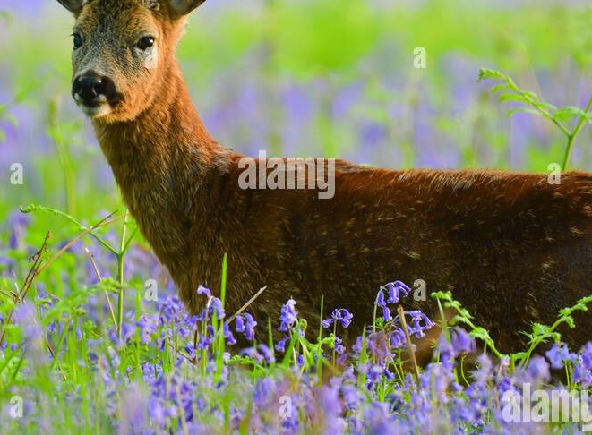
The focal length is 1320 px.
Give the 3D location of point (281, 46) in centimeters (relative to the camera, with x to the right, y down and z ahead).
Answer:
(-13, -158, 1214)

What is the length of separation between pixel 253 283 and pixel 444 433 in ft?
4.40

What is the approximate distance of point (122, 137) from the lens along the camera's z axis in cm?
585

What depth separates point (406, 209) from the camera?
5.33 m

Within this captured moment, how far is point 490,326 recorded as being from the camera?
5.12 metres

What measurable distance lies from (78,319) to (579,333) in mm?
2027

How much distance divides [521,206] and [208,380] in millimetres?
1439

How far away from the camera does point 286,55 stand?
12022mm

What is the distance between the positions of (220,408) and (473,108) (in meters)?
4.00

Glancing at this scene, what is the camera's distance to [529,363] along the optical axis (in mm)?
4698

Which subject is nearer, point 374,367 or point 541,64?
point 374,367

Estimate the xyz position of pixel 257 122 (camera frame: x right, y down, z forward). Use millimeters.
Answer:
(-286, -707, 9802)

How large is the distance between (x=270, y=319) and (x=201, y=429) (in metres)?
0.66

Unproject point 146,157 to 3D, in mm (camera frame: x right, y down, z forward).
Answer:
(-660, -263, 5827)

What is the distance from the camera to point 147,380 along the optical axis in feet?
15.8

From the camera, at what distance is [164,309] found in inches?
209

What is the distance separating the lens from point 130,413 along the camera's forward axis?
13.9ft

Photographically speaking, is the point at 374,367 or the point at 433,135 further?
the point at 433,135

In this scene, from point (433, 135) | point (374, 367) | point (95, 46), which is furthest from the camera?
point (433, 135)

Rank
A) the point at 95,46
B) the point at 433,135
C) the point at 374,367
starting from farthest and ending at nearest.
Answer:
1. the point at 433,135
2. the point at 95,46
3. the point at 374,367

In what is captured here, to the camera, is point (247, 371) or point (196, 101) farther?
point (196, 101)

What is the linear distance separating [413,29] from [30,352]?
331 inches

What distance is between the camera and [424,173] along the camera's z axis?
18.0ft
